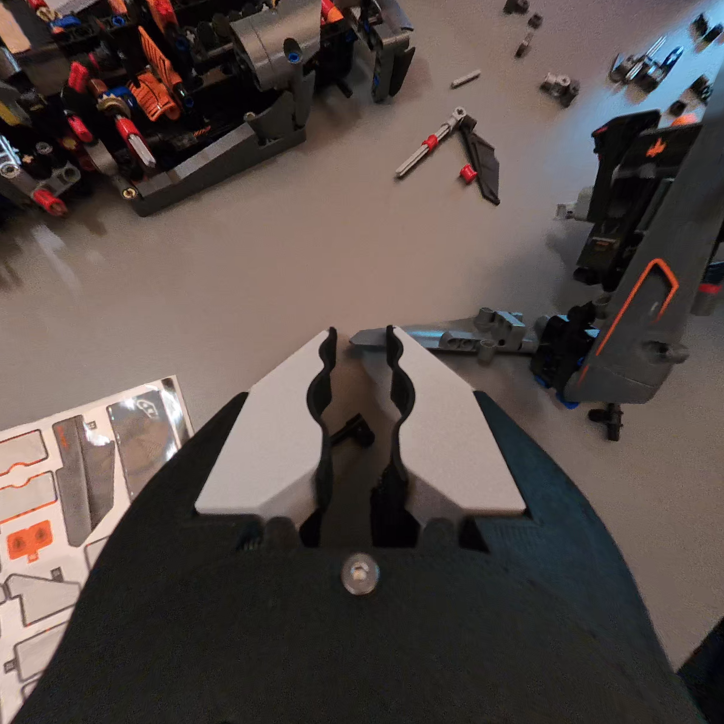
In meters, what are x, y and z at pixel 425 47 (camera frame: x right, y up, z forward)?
(0.042, 0.211, 0.205)

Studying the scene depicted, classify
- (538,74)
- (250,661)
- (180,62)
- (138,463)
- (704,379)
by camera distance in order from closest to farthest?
(250,661)
(138,463)
(180,62)
(704,379)
(538,74)

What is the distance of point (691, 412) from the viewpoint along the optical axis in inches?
6.93

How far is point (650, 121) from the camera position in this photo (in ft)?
0.387

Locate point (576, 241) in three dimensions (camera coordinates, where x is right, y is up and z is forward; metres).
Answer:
(0.133, 0.075, 0.190)

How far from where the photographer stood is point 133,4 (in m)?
0.134

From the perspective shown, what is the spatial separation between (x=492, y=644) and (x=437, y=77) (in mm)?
279

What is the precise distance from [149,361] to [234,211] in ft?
0.294

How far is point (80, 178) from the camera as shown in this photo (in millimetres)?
150

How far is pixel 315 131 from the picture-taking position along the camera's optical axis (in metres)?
0.181

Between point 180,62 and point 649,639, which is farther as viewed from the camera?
point 180,62

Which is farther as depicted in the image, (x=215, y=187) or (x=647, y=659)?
(x=215, y=187)

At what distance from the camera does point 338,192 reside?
0.575 ft

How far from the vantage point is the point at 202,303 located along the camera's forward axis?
153 mm

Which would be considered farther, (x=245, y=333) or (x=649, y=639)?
(x=245, y=333)

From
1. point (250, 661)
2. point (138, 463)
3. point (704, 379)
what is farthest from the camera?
point (704, 379)

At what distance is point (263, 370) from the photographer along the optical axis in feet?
0.494

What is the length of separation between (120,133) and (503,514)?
20.8cm

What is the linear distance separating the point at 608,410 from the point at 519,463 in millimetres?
132

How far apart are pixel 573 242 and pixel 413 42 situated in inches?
6.74

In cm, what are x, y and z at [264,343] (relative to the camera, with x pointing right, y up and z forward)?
(-5.0, 0.9, 15.3)

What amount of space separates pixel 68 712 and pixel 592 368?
0.154 meters

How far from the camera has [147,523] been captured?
0.196 feet
